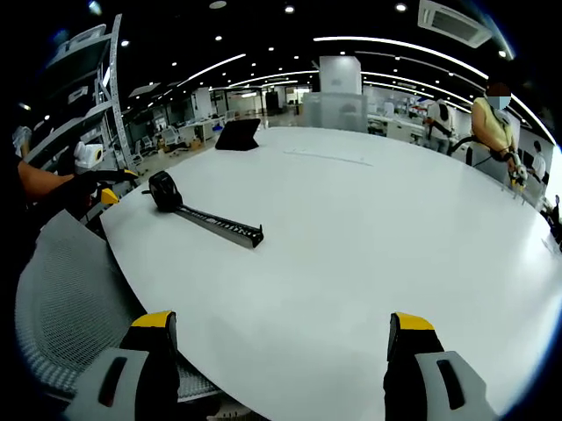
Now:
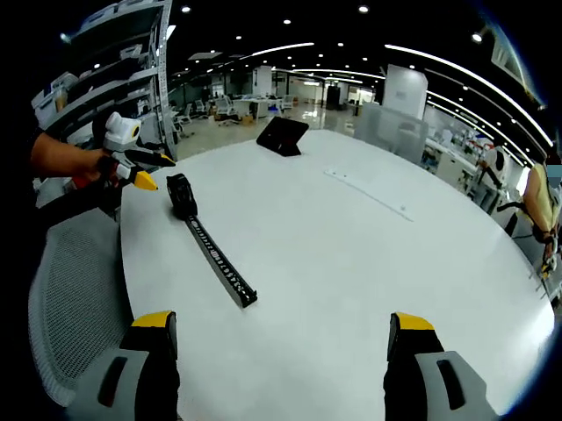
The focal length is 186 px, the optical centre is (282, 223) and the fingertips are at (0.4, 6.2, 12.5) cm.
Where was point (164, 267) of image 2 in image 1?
[162, 255]
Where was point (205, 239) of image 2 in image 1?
[197, 216]
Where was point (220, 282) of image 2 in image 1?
[219, 252]
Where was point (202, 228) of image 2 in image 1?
[192, 210]
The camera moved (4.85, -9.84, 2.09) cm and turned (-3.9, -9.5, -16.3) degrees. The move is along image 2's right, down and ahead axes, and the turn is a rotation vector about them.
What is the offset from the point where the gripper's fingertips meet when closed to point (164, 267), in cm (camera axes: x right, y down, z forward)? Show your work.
Match in image 1: (162, 255)
Lens distortion: too large to triangulate
Estimated depth ~ 26.6 cm
Right of the camera ~ -20.1 cm
Down from the camera ~ 7.5 cm
Offset = (right, down, depth) - fingertips = (-20.1, 7.5, 26.6) - (0.4, 6.2, 12.5) = (-20.5, 1.3, 14.1) cm
Is that point where the fingertips would close? no
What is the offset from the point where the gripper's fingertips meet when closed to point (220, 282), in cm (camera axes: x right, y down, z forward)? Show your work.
Match in image 1: (219, 252)
Lens distortion: too large to triangulate
Estimated depth ~ 25.7 cm
Right of the camera ~ -9.2 cm
Down from the camera ~ 8.8 cm
Offset = (right, down, depth) - fingertips = (-9.2, 8.8, 25.7) - (0.4, 6.2, 12.5) = (-9.6, 2.6, 13.2) cm
Is that point where the fingertips would close? no
